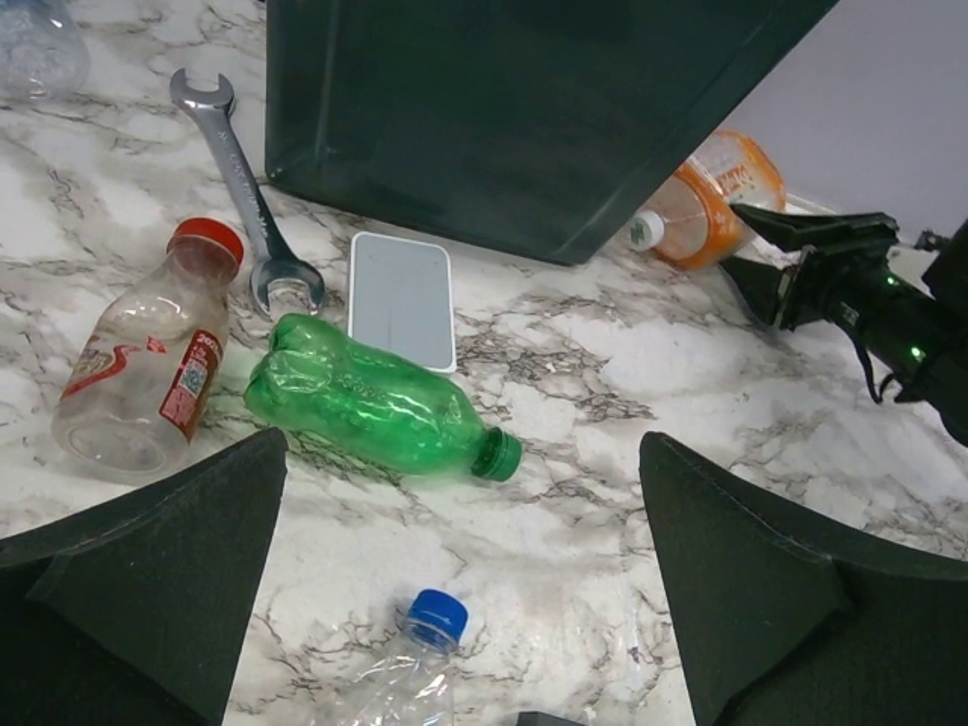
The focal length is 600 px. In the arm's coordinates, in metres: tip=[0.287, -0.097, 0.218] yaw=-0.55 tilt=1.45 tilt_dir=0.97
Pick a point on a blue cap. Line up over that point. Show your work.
Blue cap: pixel (434, 608)
Where the gripper would land: (333, 599)
Gap right in the image ≈ 0.048 m
Gap up in the image ≈ -0.005 m
Image right, in the arm's axes = (cos(yaw), sin(yaw)) = (cos(-0.55), sin(-0.55)) = (0.853, -0.523)
Image up, in the arm's axes = (-sin(yaw), cos(yaw)) = (0.523, 0.853)
Move = gap right * image right + gap up * image up = 0.048 * (0.853, -0.523) + (-0.005) * (0.523, 0.853) = (0.038, -0.029) m
Goal = tip + move = (0.287, -0.097) + (0.038, -0.029) = (0.325, -0.126) m
Distance to move = sqrt(0.038^2 + (-0.029)^2) = 0.048 m
Lined up already (within 0.02 m)? 0.048 >= 0.02, so no
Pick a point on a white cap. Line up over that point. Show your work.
White cap: pixel (646, 230)
Where the gripper would land: (333, 599)
Gap right in the image ≈ 0.209 m
Gap up in the image ≈ 0.300 m
Image right, in the arm's axes = (cos(yaw), sin(yaw)) = (cos(-0.55), sin(-0.55)) = (0.853, -0.523)
Image up, in the arm's axes = (-sin(yaw), cos(yaw)) = (0.523, 0.853)
Move = gap right * image right + gap up * image up = 0.209 * (0.853, -0.523) + 0.300 * (0.523, 0.853) = (0.335, 0.147) m
Goal = tip + move = (0.287, -0.097) + (0.335, 0.147) = (0.622, 0.050) m
Distance to move = sqrt(0.335^2 + 0.147^2) = 0.366 m
Lined up already (within 0.02 m)? 0.366 >= 0.02, so no
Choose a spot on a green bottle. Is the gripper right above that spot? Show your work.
Green bottle: pixel (395, 415)
Where the gripper would land: (333, 599)
Gap right in the image ≈ 0.013 m
Gap up in the image ≈ 0.086 m
Image right, in the arm's axes = (cos(yaw), sin(yaw)) = (cos(-0.55), sin(-0.55)) = (0.853, -0.523)
Image up, in the arm's axes = (-sin(yaw), cos(yaw)) = (0.523, 0.853)
Move = gap right * image right + gap up * image up = 0.013 * (0.853, -0.523) + 0.086 * (0.523, 0.853) = (0.056, 0.067) m
Goal = tip + move = (0.287, -0.097) + (0.056, 0.067) = (0.343, -0.030) m
Distance to move = sqrt(0.056^2 + 0.067^2) = 0.087 m
Lined up (within 0.02 m)? 0.087 >= 0.02, so no
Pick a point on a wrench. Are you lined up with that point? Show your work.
Wrench: pixel (206, 106)
Where the gripper would land: (333, 599)
Gap right in the image ≈ -0.140 m
Gap up in the image ≈ 0.326 m
Image right, in the arm's axes = (cos(yaw), sin(yaw)) = (cos(-0.55), sin(-0.55)) = (0.853, -0.523)
Image up, in the arm's axes = (-sin(yaw), cos(yaw)) = (0.523, 0.853)
Move = gap right * image right + gap up * image up = -0.140 * (0.853, -0.523) + 0.326 * (0.523, 0.853) = (0.051, 0.351) m
Goal = tip + move = (0.287, -0.097) + (0.051, 0.351) = (0.338, 0.254) m
Distance to move = sqrt(0.051^2 + 0.351^2) = 0.355 m
Lined up (within 0.02 m)? 0.355 >= 0.02, so no
